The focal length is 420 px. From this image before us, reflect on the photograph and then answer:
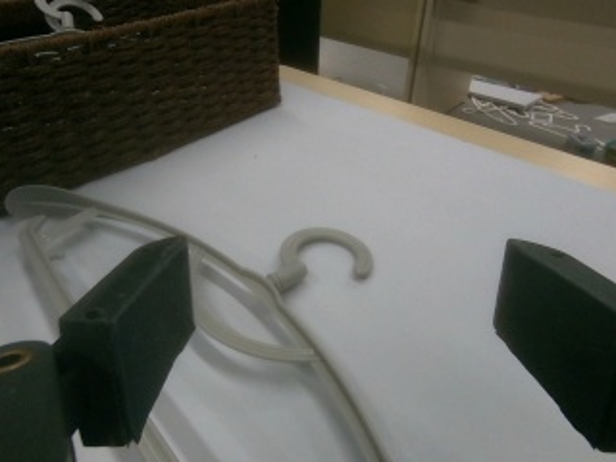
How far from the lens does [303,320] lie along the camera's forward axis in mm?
258

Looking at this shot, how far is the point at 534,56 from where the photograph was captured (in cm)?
146.9

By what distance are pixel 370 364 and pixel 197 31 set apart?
1.114 ft

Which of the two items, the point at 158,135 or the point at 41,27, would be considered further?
the point at 41,27

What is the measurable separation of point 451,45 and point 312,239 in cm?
162.7

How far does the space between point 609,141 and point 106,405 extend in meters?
2.160

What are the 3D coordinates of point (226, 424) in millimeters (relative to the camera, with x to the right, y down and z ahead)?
(-41, 97, 208)

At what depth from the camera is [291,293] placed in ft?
0.904

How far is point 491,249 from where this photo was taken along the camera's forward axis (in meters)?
0.311

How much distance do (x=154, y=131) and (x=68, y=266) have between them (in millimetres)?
165

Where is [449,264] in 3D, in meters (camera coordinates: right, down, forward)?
(0.101, 0.024, 0.299)

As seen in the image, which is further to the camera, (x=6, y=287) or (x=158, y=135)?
(x=158, y=135)

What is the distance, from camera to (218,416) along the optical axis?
8.30 inches

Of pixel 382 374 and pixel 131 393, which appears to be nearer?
pixel 131 393

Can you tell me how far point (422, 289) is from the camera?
0.918ft

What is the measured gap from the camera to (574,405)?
0.076 meters

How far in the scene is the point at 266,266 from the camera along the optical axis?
29.7 centimetres

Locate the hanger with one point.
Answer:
(289, 274)
